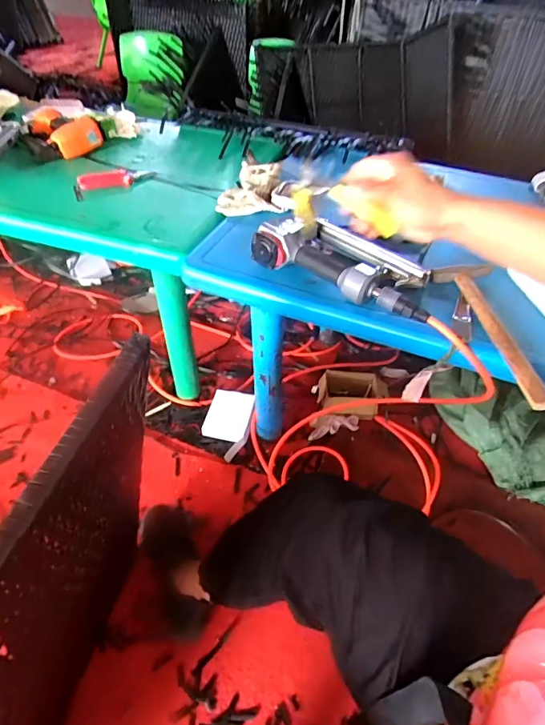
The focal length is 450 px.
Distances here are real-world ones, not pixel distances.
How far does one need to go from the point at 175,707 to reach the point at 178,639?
0.309ft

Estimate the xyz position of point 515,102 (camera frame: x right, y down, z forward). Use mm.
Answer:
(981, -1052, 1834)

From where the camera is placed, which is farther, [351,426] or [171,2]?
[171,2]

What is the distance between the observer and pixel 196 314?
4.768 ft

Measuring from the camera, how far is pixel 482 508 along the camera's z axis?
94.7 cm

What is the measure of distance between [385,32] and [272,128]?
3.976 feet

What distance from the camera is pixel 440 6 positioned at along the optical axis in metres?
1.906

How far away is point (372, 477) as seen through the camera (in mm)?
1033

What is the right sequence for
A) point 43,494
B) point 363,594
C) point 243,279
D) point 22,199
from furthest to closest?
1. point 22,199
2. point 243,279
3. point 363,594
4. point 43,494

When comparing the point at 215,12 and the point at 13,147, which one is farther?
the point at 215,12

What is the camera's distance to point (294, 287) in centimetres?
69.3

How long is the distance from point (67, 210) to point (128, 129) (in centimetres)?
42.2

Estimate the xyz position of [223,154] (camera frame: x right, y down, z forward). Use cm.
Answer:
(-12.2, -51.9, 113.0)

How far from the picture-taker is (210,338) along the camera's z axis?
134.8 cm

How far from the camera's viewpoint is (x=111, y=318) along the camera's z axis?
1.360 meters

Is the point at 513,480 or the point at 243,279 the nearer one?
the point at 243,279

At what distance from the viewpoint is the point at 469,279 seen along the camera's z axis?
68.2cm

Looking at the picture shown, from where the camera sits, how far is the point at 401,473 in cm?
102.9

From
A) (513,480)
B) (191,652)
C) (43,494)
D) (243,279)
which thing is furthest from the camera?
(513,480)

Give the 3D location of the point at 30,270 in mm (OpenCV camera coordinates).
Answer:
(-835, -316, 1566)

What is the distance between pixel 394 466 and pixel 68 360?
0.872 metres

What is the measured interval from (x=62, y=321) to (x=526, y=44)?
1911 millimetres

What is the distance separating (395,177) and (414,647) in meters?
0.442
